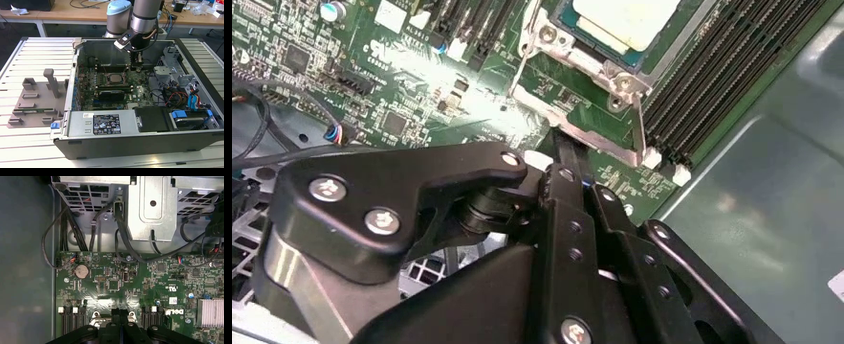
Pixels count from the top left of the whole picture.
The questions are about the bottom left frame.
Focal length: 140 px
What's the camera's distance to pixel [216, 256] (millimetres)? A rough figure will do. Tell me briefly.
Roughly 218 millimeters.
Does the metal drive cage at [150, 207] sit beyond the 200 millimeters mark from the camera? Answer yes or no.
No.
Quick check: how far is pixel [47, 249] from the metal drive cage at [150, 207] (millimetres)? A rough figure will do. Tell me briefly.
Close to 138 millimeters.
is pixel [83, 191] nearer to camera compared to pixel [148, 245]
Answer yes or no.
Yes.
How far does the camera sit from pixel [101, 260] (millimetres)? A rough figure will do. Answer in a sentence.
The camera is 215 millimeters from pixel [101, 260].
